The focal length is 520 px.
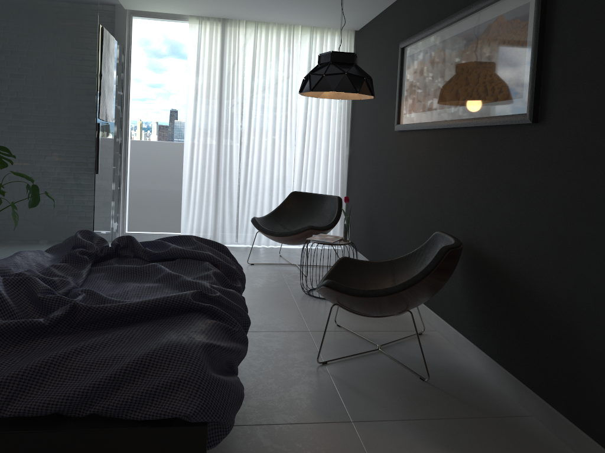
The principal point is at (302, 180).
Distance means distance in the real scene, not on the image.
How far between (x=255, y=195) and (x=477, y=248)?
325 cm

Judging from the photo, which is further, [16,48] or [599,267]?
[16,48]

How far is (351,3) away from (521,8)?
7.65ft

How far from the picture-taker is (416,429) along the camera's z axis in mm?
2205

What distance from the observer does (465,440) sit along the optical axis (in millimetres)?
2139

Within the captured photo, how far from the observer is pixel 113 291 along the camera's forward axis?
2.18m

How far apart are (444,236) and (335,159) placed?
294 centimetres

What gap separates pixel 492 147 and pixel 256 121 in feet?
11.0

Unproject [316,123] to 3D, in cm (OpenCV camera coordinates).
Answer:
(16, -63, 585)

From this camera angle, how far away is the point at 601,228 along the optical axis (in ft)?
6.62

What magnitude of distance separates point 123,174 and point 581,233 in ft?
15.4

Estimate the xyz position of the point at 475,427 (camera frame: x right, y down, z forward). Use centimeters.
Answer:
(74, 107, 225)

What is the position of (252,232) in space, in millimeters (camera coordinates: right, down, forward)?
(-560, 585, 5850)

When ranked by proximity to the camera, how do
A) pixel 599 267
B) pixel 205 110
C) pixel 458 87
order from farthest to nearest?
pixel 205 110
pixel 458 87
pixel 599 267

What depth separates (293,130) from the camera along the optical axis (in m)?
5.86

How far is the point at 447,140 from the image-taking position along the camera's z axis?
11.2 ft

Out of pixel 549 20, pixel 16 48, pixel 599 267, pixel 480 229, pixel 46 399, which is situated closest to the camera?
pixel 46 399

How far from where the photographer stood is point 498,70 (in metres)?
2.81

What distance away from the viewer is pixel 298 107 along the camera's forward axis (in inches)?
230

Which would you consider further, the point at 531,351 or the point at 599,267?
the point at 531,351

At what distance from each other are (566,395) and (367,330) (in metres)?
1.38

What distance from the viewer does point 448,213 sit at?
11.0 feet

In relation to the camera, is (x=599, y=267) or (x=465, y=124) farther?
(x=465, y=124)
